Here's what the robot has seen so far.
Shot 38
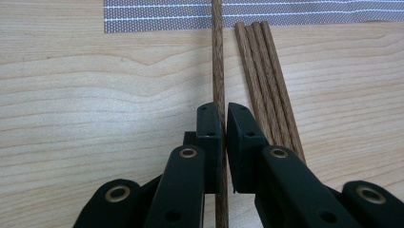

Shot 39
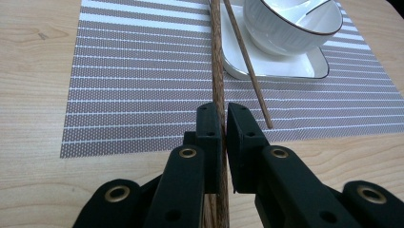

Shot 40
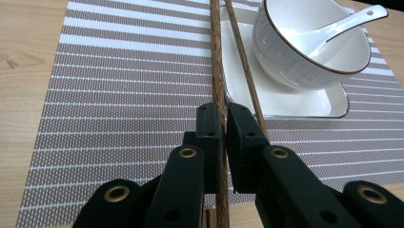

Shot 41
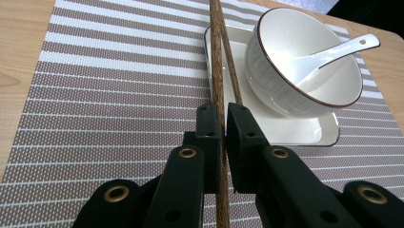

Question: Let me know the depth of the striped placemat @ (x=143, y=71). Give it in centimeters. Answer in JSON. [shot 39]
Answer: {"estimate_cm": 21.2}

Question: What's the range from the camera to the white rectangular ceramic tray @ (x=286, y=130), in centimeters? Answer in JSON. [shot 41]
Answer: {"estimate_cm": 22.6}

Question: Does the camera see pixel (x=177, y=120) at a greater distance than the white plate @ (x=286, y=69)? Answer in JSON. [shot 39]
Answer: {"estimate": false}

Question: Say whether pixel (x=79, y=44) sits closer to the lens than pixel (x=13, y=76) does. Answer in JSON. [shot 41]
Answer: {"estimate": false}

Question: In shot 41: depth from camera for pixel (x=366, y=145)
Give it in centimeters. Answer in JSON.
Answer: {"estimate_cm": 26.0}

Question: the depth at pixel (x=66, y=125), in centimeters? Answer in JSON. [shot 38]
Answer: {"estimate_cm": 12.4}

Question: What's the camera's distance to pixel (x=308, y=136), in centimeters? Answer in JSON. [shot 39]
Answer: {"estimate_cm": 23.0}

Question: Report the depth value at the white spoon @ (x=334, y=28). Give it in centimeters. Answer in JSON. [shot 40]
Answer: {"estimate_cm": 21.6}

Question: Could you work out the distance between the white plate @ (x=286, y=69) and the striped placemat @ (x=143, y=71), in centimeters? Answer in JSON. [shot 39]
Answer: {"estimate_cm": 18.0}

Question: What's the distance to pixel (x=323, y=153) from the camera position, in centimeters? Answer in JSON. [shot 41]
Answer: {"estimate_cm": 23.2}

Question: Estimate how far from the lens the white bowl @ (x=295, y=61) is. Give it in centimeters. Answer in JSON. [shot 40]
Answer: {"estimate_cm": 17.4}

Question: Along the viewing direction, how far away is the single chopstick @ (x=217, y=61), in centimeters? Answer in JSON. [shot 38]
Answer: {"estimate_cm": 12.3}

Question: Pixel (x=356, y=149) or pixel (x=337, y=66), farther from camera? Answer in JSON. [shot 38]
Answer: {"estimate": "pixel (x=337, y=66)"}

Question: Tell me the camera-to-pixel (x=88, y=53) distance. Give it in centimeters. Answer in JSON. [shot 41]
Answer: {"estimate_cm": 19.3}

